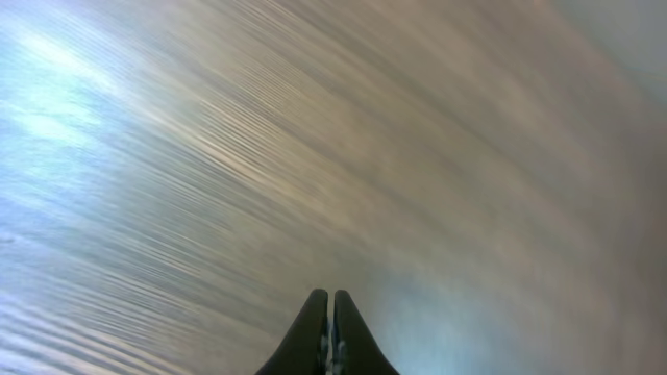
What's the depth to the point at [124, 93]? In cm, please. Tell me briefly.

The camera sees the point at [124, 93] at a depth of 21.6 cm.

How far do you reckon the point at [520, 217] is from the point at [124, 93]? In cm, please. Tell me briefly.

The point at [520, 217] and the point at [124, 93] sit about 35.6 cm from each other.

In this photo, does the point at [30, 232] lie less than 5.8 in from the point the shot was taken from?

no

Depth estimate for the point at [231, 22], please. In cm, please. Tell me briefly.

From the viewpoint of this photo, the point at [231, 22] is 25.2 cm away.

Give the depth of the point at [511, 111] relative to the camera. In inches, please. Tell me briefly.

The point at [511, 111] has a depth from the camera of 14.0 in.

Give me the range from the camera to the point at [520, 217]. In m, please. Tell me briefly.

From where the picture was taken, the point at [520, 217] is about 0.337 m away.

